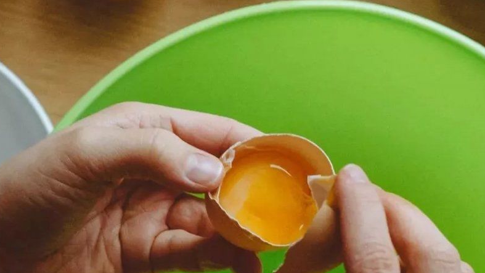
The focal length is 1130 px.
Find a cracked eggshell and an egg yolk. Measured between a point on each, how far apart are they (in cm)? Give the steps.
Cracked eggshell: at (267, 143), depth ≈ 41.3 cm
Egg yolk: at (269, 195), depth ≈ 41.8 cm
Gap in the image plane ≈ 1.9 cm
Depth gap = 41.8 − 41.3 = 0.5 cm
Total distance = √(gap in the image plane² + depth gap²) = √(1.9² + 0.5²) = 2.0 cm
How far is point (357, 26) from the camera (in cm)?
46.8
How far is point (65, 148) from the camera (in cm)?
39.7
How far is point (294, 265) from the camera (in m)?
0.40
